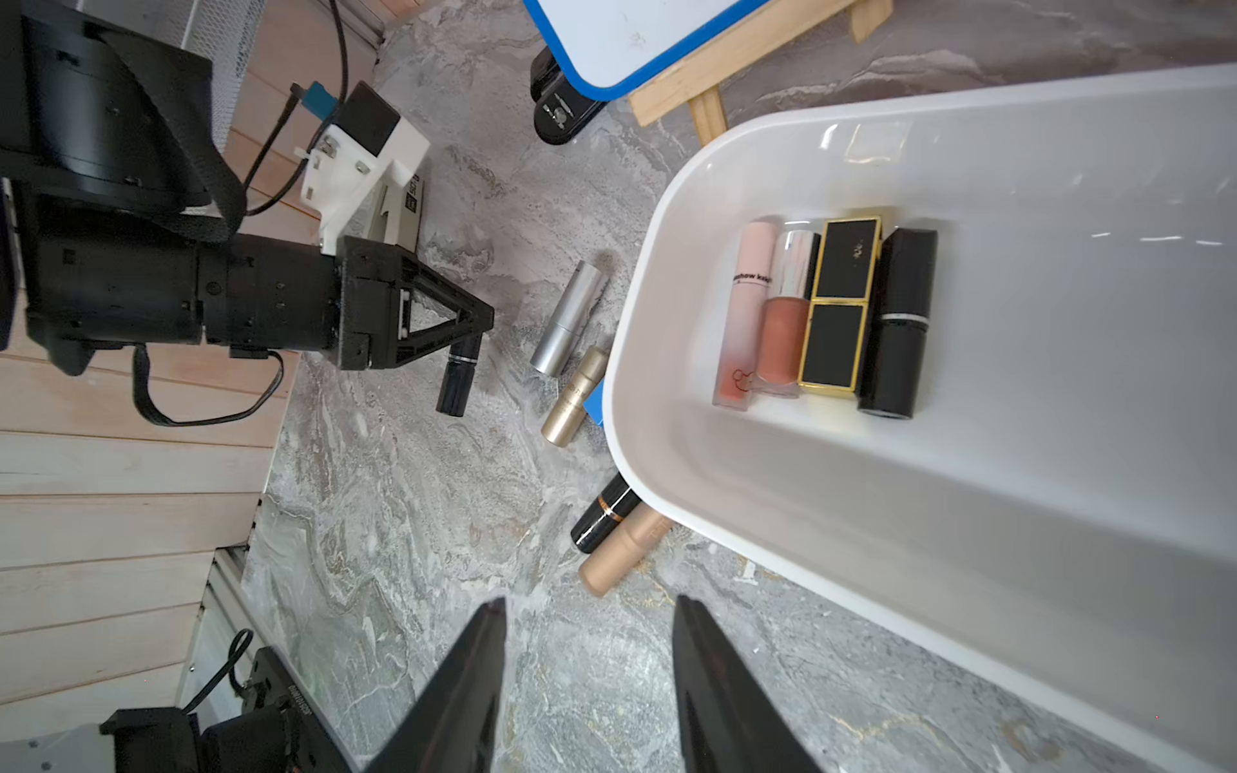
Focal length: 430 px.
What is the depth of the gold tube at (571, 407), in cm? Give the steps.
True span ≈ 6.6 cm
Edge pixels: (551, 443), (602, 352)
Span in the image = √((602 - 551)² + (443 - 352)²) = 104 px
Distance = focal length × true span / span in the image = 430 × 6.6 / 104 = 27.3 cm
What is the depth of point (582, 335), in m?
0.299
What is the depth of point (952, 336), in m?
0.184
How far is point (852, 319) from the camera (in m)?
0.188
